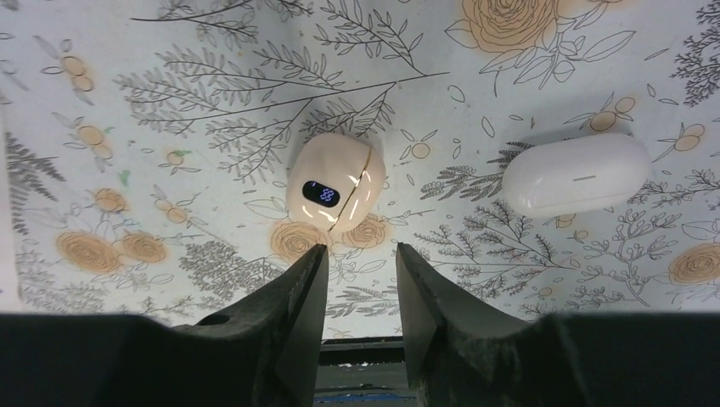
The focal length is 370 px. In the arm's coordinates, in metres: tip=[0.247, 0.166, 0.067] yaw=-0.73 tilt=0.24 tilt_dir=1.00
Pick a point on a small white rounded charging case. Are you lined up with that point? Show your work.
Small white rounded charging case: at (581, 174)
Spot straight below the gripper: (365, 195)
Error right in the image: about 0.101 m
Error up in the image: about 0.014 m
Image right, in the arm's axes = (cos(yaw), sin(yaw)) = (cos(-0.73), sin(-0.73)) = (0.745, -0.667)
Image up, in the arm's axes = (-sin(yaw), cos(yaw)) = (0.667, 0.745)
Move = error right * image right + error up * image up = 0.101 * (0.745, -0.667) + 0.014 * (0.667, 0.745) = (0.085, -0.057) m
New position = tip + move = (0.247, 0.166) + (0.085, -0.057) = (0.332, 0.109) m
Length of the move = sqrt(0.085^2 + (-0.057)^2) = 0.102 m
Lined up (within 0.02 m)? 0.102 >= 0.02, so no
